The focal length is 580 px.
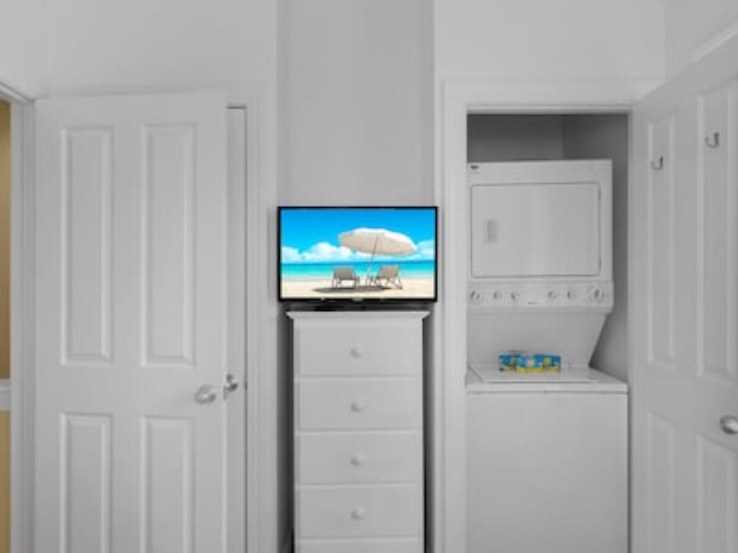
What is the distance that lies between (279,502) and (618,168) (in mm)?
2107

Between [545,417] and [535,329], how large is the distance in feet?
1.49

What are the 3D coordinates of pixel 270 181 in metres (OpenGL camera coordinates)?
(-0.40, 0.38, -2.33)

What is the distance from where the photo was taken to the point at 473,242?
8.38ft

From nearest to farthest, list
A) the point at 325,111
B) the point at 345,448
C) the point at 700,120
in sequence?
the point at 700,120
the point at 345,448
the point at 325,111

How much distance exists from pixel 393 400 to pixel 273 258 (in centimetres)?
74

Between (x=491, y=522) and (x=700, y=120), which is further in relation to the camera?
(x=491, y=522)

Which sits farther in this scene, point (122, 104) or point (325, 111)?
point (325, 111)

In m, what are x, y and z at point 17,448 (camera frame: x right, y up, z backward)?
(-1.37, -0.67, -2.22)

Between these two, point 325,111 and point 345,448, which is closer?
point 345,448

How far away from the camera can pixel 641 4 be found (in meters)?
2.36

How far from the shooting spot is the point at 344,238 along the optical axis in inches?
93.1

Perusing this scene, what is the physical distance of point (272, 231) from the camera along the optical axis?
7.72ft

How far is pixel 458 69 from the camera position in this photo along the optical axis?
92.3 inches

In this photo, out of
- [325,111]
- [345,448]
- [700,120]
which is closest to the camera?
[700,120]

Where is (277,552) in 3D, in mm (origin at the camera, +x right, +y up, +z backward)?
(-377, -1126, -2377)

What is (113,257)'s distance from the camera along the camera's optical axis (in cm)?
212

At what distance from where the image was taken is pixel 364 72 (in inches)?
111

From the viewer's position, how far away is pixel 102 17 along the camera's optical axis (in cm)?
227

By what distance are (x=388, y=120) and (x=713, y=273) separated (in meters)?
1.60

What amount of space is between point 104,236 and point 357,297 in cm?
99

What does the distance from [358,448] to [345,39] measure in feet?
6.21

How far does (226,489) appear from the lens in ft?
7.20
